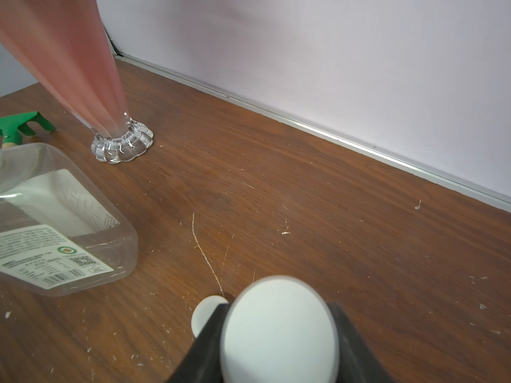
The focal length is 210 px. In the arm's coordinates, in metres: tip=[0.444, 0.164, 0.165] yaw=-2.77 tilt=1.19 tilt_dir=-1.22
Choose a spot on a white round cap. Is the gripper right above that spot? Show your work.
White round cap: at (278, 341)
Going straight down, the gripper lands at: (270, 315)
Offset right in the image ≈ 0.001 m
Offset up in the image ≈ -0.013 m
Image right, in the arm's axes = (cos(yaw), sin(yaw)) = (cos(-2.77), sin(-2.77)) = (-0.932, -0.363)
Image up, in the arm's axes = (-sin(yaw), cos(yaw)) = (0.363, -0.932)
Move = offset right × image right + offset up × image up = 0.001 × (-0.932, -0.363) + (-0.013) × (0.363, -0.932) = (-0.006, 0.012) m
Goal = tip + move = (0.444, 0.164) + (-0.006, 0.012) = (0.438, 0.176) m
Length of the move = √((-0.006)² + 0.012²) = 0.013 m
Lined up (within 0.02 m)? 0.013 < 0.02, so yes
